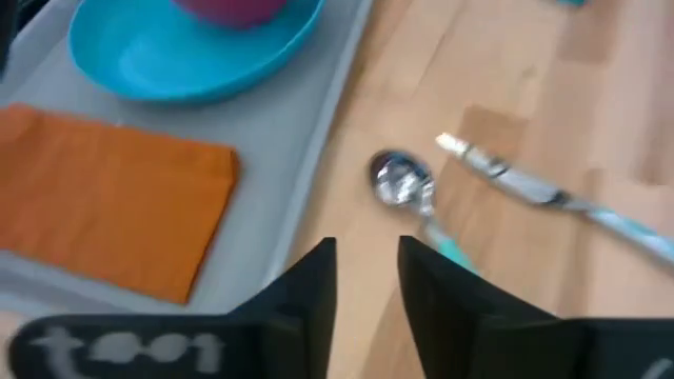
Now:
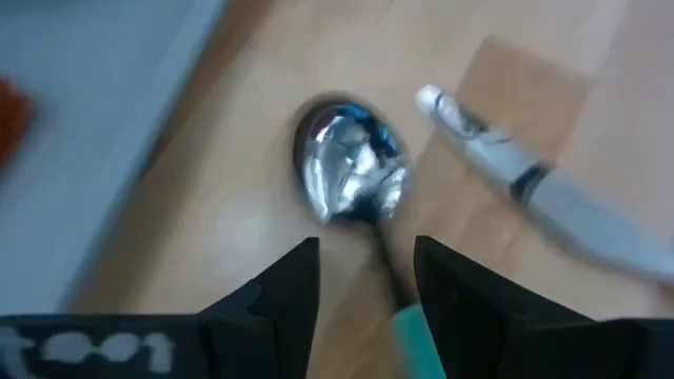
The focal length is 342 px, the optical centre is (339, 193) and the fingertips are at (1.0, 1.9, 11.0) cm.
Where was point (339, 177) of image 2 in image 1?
[396, 189]
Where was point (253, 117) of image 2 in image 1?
[350, 162]
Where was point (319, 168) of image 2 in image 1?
[385, 185]
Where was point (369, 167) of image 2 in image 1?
[411, 182]
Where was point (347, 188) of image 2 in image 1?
[401, 193]
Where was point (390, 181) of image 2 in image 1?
[424, 188]
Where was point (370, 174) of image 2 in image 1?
[412, 185]
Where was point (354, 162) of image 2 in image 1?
[403, 182]
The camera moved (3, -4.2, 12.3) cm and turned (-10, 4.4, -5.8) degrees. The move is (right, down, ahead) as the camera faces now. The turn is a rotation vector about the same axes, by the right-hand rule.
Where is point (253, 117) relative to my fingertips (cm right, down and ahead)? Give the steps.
In image 1: (350, 162)
Lens distortion: small
With the camera's turn undone = (350, 162) rotated by (10, -4.4, 5.8) degrees = (330, 100)
Shift in x = 330 − 253 = 77 px
Pixels from centre = 330 − 339 = -9 px
Depth = (focal length × move right − pixels from centre × move ahead) ÷ shift = (342 × 3 − (-9) × 12.3) ÷ 77 = (1026 − (-110.7)) ÷ 77 = 1136.7 ÷ 77 = 14.8 cm
Right of the camera = (x − centre x) × depth ÷ focal length = (253 − 339) × 14.8 ÷ 342 = -3.7 cm
Down from the camera = (y − centre y) × depth ÷ focal length = (117 − 193) × 14.8 ÷ 342 = -3.3 cm
From the fingertips = (right, down, depth) − fingertips = (-3.7, -3.3, 14.8) − (1.0, 1.9, 11.0) = (-4.7, -5.2, 3.8) cm
Is that point where the fingertips would close? no
